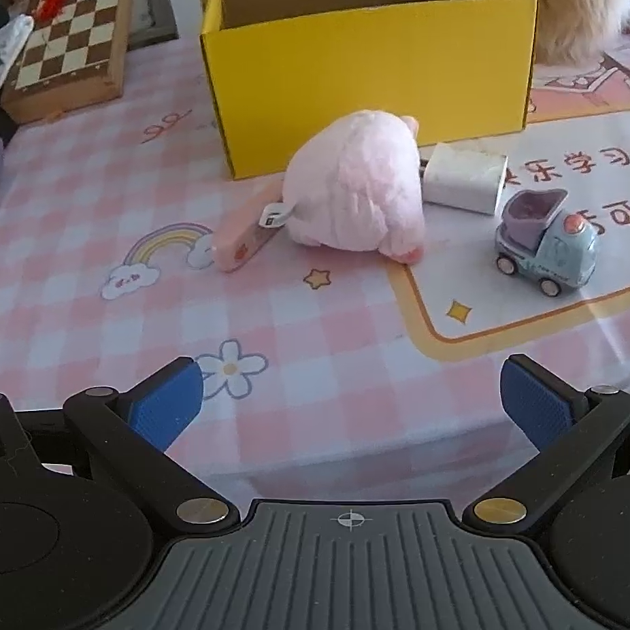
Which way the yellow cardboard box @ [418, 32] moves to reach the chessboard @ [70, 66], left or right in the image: left.
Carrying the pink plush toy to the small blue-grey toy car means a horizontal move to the right in the frame.
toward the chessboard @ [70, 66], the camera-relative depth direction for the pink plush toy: farther
